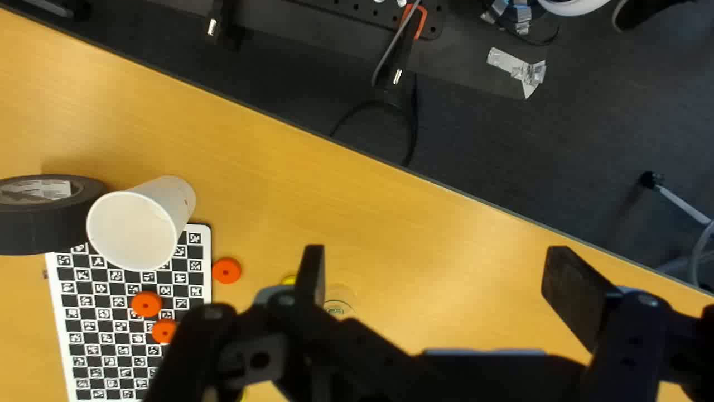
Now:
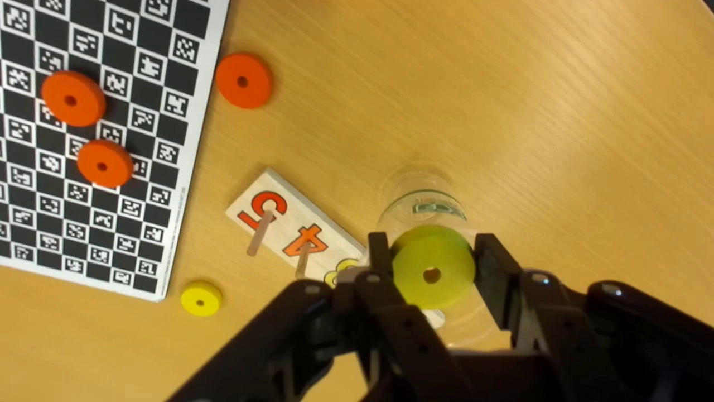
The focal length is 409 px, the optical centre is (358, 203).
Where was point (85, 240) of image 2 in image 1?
hidden
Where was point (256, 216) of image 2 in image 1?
hidden
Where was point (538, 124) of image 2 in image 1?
[378, 249]
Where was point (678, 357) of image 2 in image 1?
on the gripper
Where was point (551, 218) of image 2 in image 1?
[410, 291]
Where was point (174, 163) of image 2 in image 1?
hidden
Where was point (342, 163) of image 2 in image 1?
hidden
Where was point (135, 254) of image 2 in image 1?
hidden
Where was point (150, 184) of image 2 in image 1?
hidden
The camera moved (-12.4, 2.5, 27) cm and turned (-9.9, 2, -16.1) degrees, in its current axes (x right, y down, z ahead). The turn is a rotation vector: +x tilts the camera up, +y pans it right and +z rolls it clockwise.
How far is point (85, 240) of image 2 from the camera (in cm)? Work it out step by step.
Same point in image 1: hidden, so can't triangulate
Depth by eye ~ 34.5 cm
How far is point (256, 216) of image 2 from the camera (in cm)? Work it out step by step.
Same point in image 1: hidden, so can't triangulate
Depth by eye ~ 32.7 cm
